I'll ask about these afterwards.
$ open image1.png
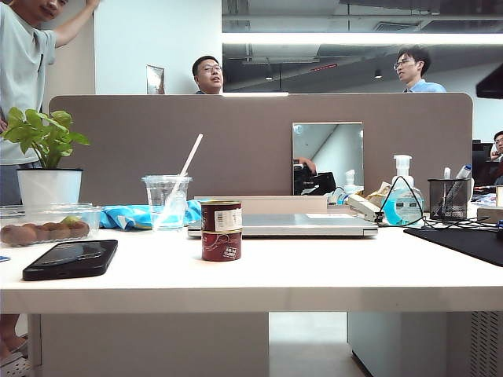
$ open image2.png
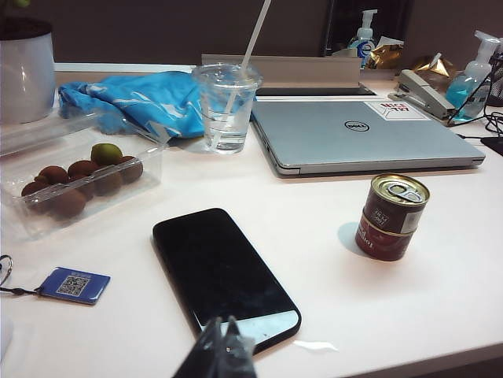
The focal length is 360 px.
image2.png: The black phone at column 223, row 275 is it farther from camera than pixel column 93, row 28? no
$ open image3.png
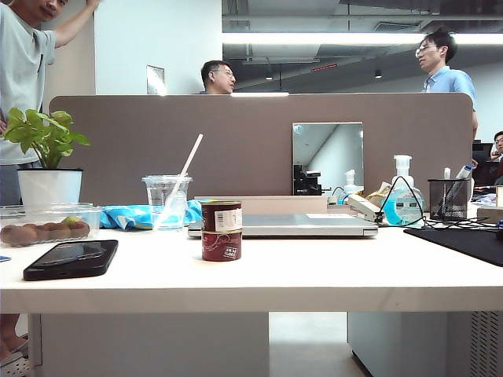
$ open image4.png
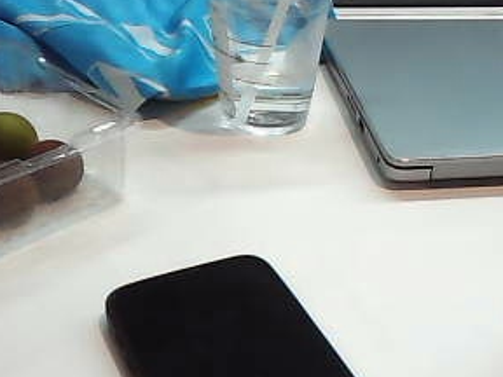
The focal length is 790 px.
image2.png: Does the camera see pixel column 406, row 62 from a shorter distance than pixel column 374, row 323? no
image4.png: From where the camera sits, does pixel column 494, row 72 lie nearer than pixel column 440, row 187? no
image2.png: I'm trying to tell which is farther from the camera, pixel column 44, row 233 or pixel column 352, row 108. pixel column 352, row 108
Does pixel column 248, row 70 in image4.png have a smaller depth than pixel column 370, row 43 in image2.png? yes
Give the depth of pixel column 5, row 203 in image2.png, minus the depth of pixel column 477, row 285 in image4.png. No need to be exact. -74 millimeters
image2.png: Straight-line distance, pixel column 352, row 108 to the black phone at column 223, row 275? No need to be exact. approx. 454 millimeters
